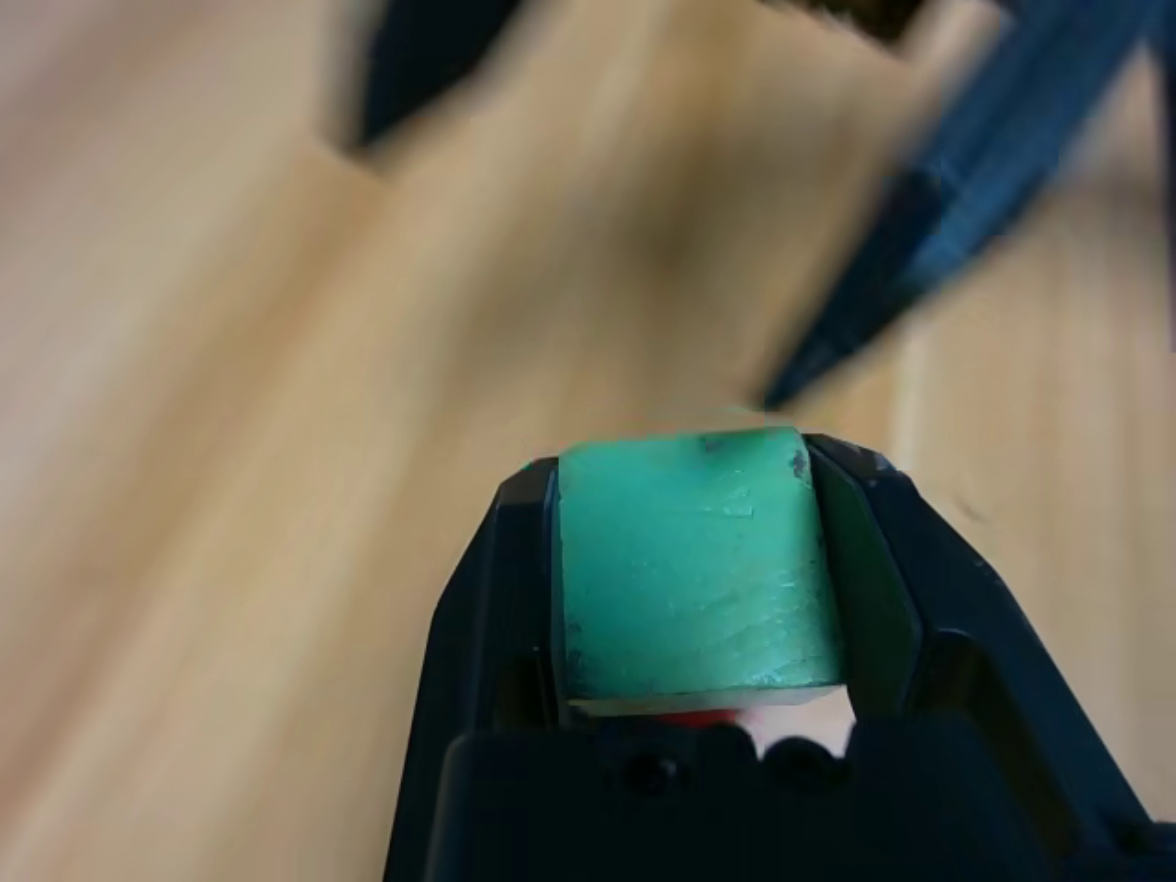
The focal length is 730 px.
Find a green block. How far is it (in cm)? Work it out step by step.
Pixel: (701, 607)
Edges: (687, 436), (706, 707)
Size in the image = √((706 − 687)² + (707 − 436)²) = 272 px
Actual size ≈ 4.6 cm
Distance from the camera = focal length × actual size / size in the image = 730 × 4.6 / 272 = 12.3 cm
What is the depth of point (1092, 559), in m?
0.217
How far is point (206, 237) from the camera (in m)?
0.287
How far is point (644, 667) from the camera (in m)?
0.116
